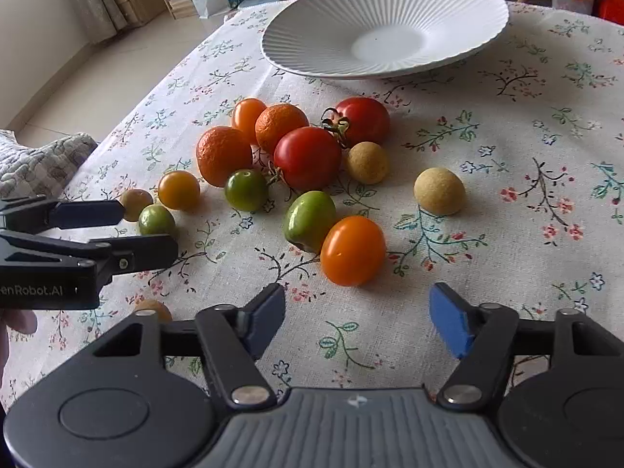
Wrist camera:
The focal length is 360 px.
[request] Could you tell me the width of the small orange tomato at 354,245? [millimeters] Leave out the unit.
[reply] 29
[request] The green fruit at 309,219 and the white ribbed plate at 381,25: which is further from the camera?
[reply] white ribbed plate
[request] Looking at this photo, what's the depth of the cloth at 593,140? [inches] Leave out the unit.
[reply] 7.9
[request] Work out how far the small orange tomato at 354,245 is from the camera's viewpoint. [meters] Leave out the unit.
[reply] 0.165
